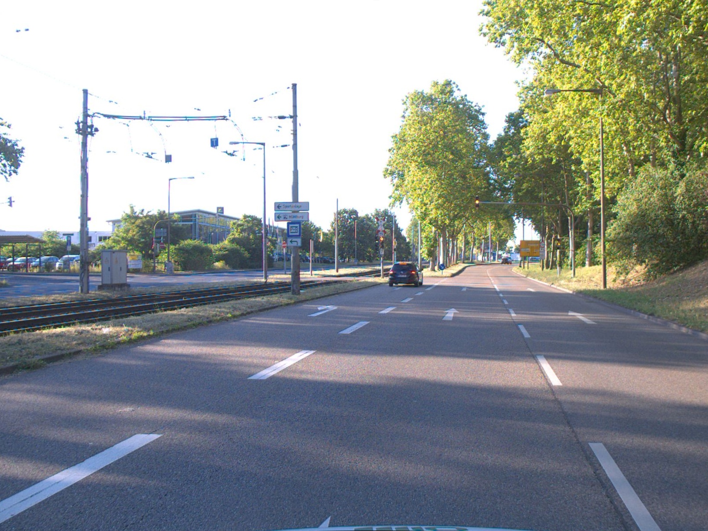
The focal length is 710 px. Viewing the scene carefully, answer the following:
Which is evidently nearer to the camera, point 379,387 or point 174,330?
point 379,387

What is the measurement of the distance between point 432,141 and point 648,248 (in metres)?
41.4

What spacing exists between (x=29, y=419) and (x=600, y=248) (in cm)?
3504

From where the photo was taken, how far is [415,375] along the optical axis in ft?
31.2

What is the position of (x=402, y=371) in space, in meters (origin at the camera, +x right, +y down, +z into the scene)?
(0.67, 1.42, 9.98)

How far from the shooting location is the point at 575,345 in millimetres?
13211

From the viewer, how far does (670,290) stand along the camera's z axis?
25948mm

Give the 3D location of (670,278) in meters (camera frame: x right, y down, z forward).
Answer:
(14.25, 0.56, 31.82)

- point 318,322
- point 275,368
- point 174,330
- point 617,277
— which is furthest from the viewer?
point 617,277

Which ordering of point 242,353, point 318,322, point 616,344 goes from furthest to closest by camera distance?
point 318,322 → point 616,344 → point 242,353

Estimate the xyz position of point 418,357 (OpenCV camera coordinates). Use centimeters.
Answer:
(102, 139, 1130)

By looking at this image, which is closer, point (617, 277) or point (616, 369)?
point (616, 369)

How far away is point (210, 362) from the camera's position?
34.4ft

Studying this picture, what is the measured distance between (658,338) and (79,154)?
2384 centimetres

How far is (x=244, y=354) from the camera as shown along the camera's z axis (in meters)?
11.5

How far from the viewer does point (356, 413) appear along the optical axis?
7093 millimetres

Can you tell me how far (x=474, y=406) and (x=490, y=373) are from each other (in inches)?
92.1

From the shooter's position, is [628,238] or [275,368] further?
[628,238]

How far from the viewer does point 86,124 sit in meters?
29.9

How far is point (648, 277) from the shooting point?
35845 mm

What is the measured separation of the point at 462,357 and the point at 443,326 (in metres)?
5.42

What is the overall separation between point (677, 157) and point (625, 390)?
32024mm

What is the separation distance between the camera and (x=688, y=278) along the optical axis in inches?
1164
